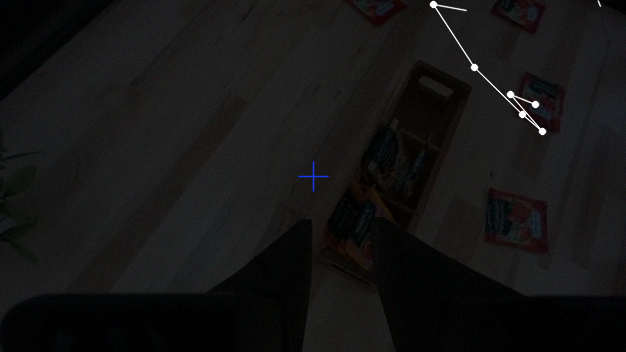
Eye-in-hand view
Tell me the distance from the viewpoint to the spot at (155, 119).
Around 14.1 in.
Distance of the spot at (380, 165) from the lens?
Around 12.0 in.
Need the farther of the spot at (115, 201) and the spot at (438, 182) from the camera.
The spot at (438, 182).
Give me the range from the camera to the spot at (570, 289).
Around 14.0 in.
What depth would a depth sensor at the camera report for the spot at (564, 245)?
Around 14.6 in.
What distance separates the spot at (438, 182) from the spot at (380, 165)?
Around 4.5 in.
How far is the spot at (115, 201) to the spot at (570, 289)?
Around 20.0 in.
